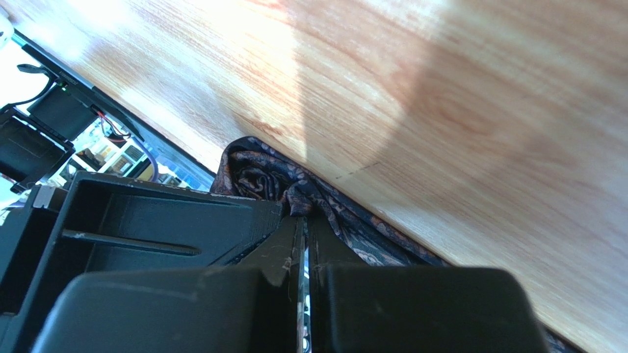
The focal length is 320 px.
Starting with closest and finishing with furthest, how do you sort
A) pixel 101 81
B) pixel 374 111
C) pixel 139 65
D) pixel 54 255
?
pixel 374 111 < pixel 54 255 < pixel 139 65 < pixel 101 81

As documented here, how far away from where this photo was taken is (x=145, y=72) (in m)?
0.160

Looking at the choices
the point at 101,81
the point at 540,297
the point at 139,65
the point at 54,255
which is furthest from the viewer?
the point at 101,81

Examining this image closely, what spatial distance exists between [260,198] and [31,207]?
0.088 m

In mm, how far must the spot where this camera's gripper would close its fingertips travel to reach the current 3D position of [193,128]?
100

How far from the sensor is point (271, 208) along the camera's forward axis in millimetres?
123

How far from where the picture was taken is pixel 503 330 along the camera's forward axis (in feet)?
0.098

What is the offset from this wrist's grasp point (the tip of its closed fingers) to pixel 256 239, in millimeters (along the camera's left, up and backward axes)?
(19, -7, 31)

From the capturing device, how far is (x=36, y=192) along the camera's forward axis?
12.3 centimetres

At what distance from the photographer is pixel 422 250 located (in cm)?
11.4

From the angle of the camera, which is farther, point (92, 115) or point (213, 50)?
point (92, 115)

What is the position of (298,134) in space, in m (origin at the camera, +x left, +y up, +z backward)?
(0.004, 0.013, -0.101)

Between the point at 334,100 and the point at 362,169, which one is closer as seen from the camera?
the point at 334,100

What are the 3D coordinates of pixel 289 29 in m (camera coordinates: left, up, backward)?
(0.004, 0.028, -0.061)

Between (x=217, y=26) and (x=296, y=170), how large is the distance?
62 millimetres

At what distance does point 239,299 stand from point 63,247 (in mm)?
115

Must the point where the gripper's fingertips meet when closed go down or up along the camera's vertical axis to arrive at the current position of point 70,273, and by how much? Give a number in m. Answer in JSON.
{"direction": "down", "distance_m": 0.019}

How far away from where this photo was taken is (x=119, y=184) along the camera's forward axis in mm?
124

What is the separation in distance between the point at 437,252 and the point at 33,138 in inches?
19.33

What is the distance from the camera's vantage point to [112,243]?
0.391 feet

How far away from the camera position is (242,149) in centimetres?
13.9

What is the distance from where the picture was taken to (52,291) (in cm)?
11.0

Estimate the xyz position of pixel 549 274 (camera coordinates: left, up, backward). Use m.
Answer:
(-0.057, -0.024, -0.075)

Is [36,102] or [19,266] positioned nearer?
[19,266]

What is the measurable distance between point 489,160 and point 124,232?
0.421 feet

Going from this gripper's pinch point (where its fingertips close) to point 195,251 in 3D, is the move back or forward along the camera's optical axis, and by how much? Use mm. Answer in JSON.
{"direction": "back", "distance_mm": 31}

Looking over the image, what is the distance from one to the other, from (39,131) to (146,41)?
406 millimetres
